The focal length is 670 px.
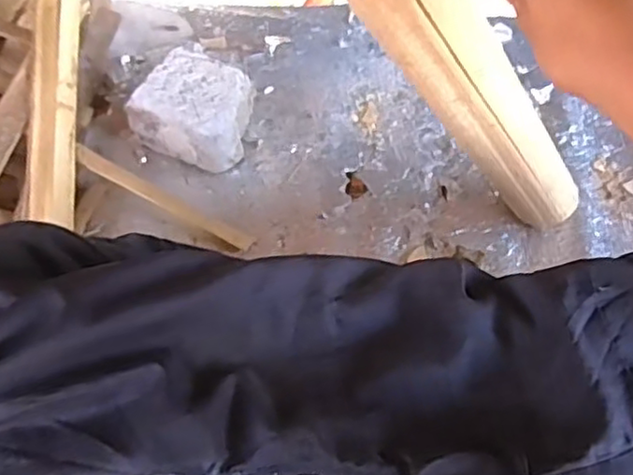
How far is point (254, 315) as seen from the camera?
0.520 metres

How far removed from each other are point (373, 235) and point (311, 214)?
3.12 inches

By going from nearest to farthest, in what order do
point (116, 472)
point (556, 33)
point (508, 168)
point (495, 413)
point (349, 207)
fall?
point (556, 33)
point (116, 472)
point (495, 413)
point (508, 168)
point (349, 207)

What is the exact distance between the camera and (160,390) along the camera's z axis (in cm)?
45.8

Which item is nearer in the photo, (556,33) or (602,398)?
(556,33)

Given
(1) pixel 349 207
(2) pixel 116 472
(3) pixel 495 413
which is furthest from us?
(1) pixel 349 207

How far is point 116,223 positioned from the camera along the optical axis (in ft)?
2.636

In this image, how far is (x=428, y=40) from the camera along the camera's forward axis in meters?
0.502

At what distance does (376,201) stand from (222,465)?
441 mm

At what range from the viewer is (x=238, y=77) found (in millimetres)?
832

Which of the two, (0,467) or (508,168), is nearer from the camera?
(0,467)

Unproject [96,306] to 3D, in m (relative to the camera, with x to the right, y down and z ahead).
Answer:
(-0.144, 0.046, 0.463)

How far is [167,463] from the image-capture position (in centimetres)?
43.4

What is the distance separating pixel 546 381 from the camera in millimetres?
475

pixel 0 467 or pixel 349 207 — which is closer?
pixel 0 467

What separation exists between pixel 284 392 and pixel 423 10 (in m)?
0.294

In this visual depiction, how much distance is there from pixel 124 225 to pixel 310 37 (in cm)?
40.0

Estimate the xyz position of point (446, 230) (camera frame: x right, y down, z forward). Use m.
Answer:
(0.160, -0.008, 0.794)

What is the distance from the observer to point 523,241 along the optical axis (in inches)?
30.73

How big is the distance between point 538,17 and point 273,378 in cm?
31.4

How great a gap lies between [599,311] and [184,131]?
0.522m

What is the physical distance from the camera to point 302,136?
88.7cm

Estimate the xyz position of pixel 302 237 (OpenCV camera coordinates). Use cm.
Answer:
(-1.3, 0.0, 79.4)
